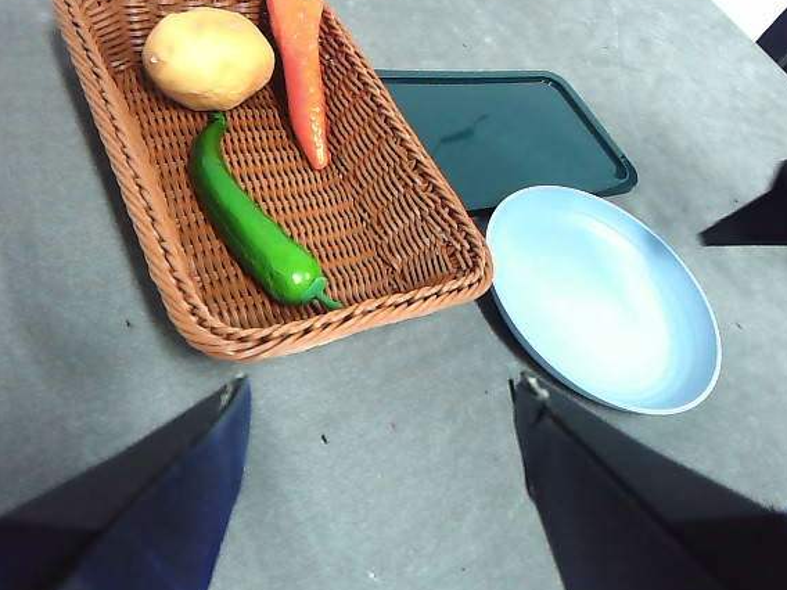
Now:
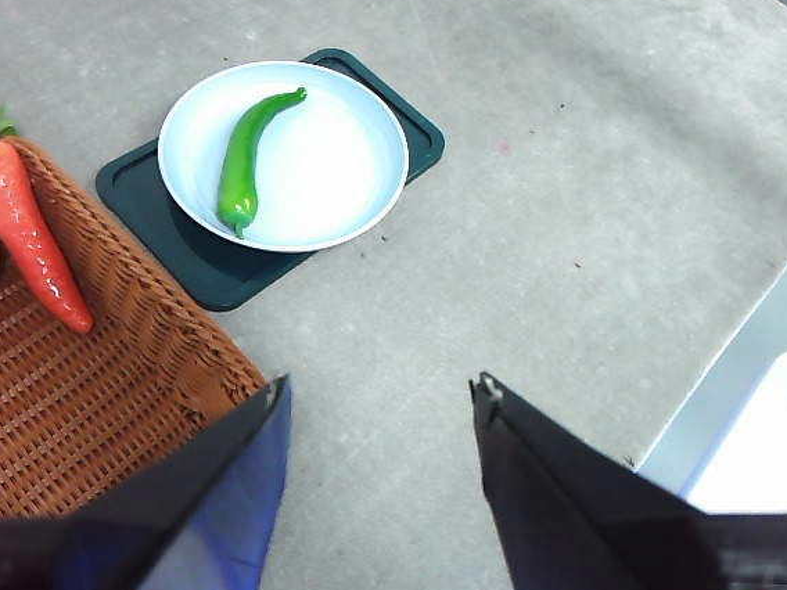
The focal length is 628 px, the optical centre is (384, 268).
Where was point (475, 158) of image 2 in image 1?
[659, 203]
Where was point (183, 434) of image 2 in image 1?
[382, 282]
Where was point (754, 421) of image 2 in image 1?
out of view
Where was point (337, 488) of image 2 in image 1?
[501, 397]
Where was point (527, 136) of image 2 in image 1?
[705, 207]
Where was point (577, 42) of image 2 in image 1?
[752, 161]
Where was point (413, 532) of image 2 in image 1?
hidden
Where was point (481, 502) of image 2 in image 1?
hidden
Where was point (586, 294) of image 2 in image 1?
[746, 348]
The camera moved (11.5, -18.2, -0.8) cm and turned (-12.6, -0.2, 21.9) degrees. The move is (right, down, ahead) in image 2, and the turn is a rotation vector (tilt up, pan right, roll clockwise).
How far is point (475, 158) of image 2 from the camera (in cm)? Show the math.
Match in image 1: (659, 203)
Lens distortion: small
Without the rotation = (659, 203) rotated by (12.6, 0.2, -21.9) degrees = (606, -47)
Disparity in y = -47 − 158 = -205 px
Pixels from centre = -47 − 268 = -315 px
Depth = (focal length × move down − pixels from centre × move ahead) ÷ disparity = (628 × (-18.2) − (-315) × (-0.8)) ÷ (-205) = (-11429.6 − 252) ÷ (-205) = -11681.6 ÷ (-205) = 57.0 cm
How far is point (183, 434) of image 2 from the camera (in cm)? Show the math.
Match in image 1: (382, 282)
Lens distortion: small
Without the rotation = (382, 282) rotated by (12.6, 0.2, -21.9) degrees = (363, 145)
Disparity in y = 145 − 434 = -289 px
Pixels from centre = 145 − 268 = -123 px
Depth = (focal length × move down − pixels from centre × move ahead) ÷ disparity = (628 × (-18.2) − (-123) × (-0.8)) ÷ (-289) = (-11429.6 − 98.4) ÷ (-289) = -11528 ÷ (-289) = 39.9 cm
